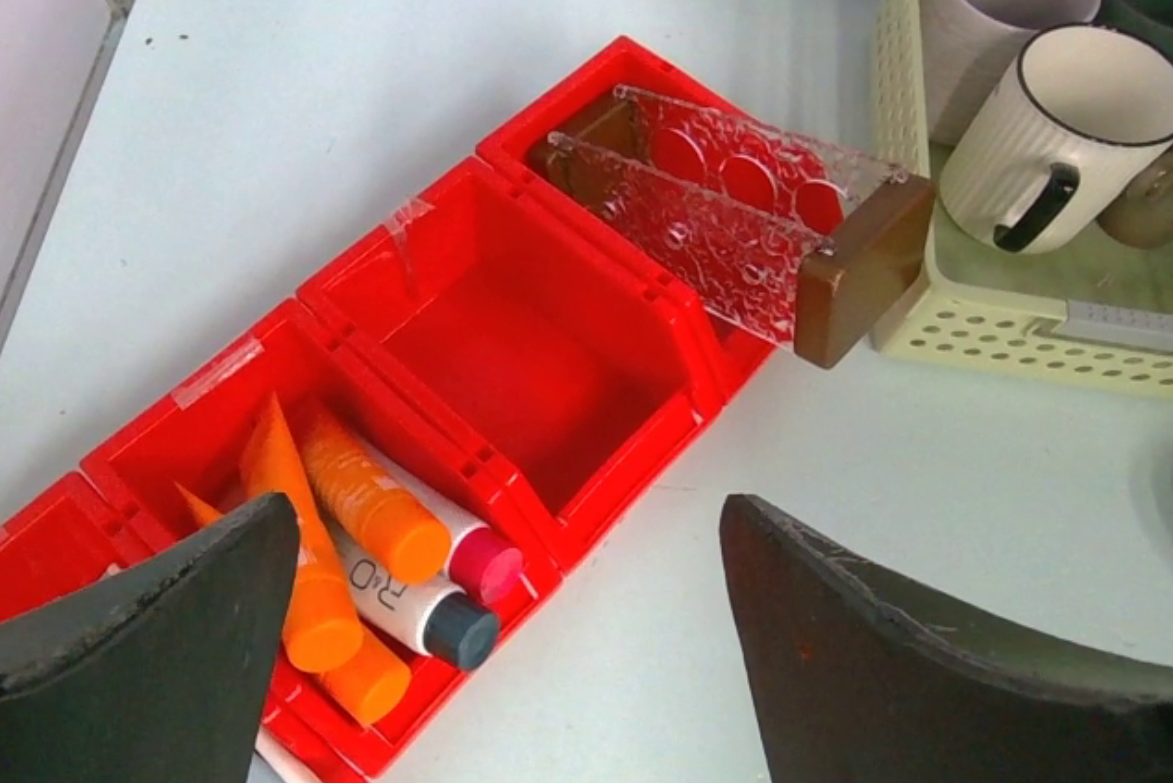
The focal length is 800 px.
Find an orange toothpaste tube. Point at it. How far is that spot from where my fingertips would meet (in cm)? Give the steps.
Where the fingertips would meet: at (505, 518), depth ≈ 14.9 cm
Orange toothpaste tube: at (369, 502), depth ≈ 32.7 cm
Forward = object depth − fingertip depth = 32.7 − 14.9 = 17.8 cm
Right of the fingertips ≈ -5.8 cm
Down from the fingertips ≈ 1.7 cm
Distance = √(forward² + right² + down²) = √(17.8² + (-5.8)² + 1.7²) = 18.8 cm
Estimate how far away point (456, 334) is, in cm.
45.2
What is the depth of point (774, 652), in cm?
11.9
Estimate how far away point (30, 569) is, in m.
0.339
